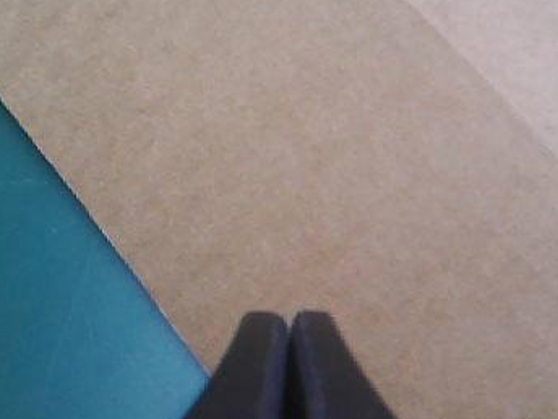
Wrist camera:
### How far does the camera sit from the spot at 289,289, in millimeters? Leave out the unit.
210

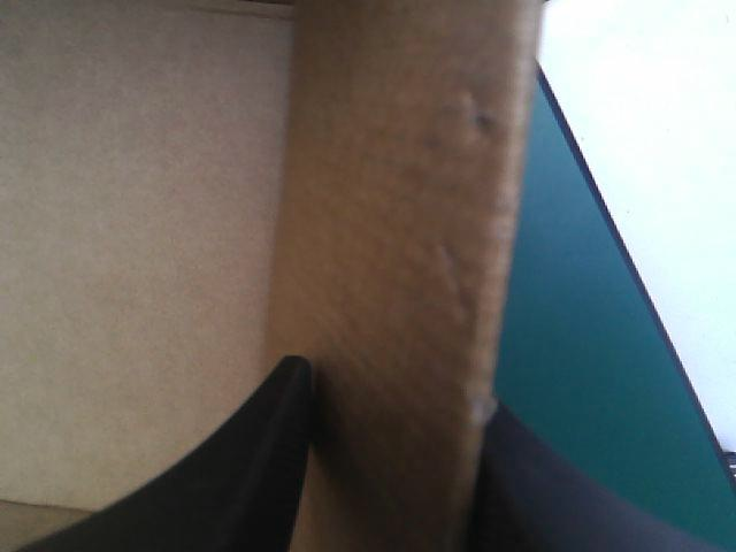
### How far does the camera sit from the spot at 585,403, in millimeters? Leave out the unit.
204

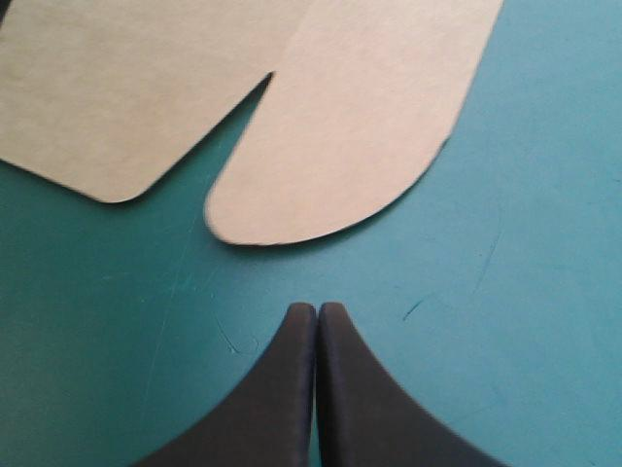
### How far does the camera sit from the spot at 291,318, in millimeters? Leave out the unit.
107

